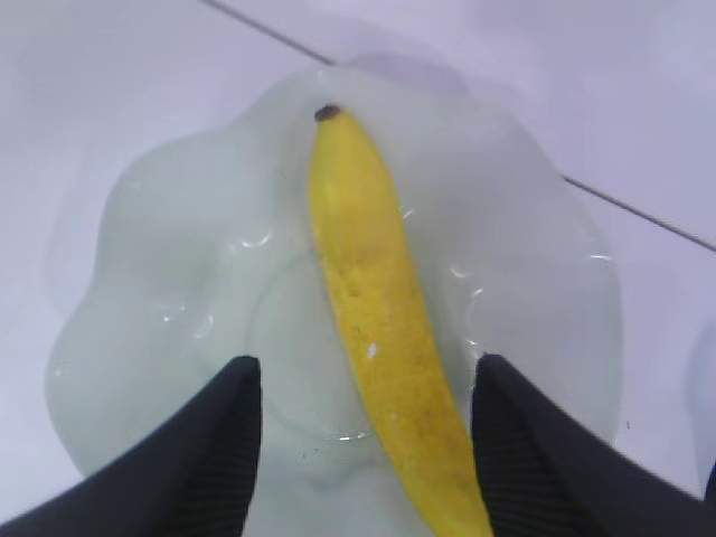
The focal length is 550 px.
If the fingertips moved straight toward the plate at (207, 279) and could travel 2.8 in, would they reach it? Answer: No.
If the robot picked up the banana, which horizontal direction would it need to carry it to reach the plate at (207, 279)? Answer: Left.
